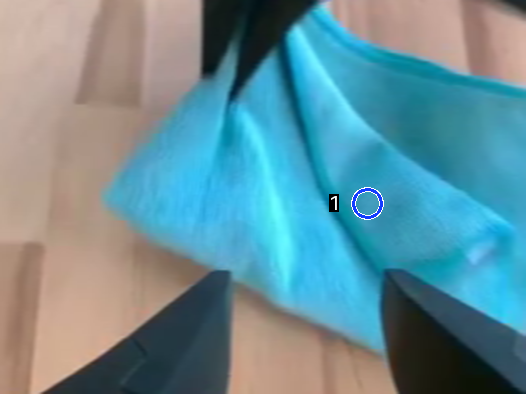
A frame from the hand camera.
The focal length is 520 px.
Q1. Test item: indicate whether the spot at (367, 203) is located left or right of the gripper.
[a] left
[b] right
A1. [b] right

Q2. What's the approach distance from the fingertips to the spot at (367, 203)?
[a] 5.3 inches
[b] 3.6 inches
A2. [a] 5.3 inches

